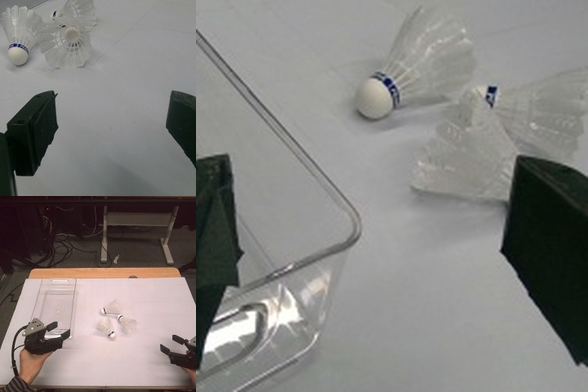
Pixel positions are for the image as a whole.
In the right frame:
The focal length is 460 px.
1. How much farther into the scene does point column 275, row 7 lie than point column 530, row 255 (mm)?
280
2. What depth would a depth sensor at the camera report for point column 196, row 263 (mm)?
83
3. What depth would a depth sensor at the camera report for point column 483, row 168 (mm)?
247
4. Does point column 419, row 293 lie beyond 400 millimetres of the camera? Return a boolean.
false
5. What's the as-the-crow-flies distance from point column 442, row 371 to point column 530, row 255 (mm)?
112
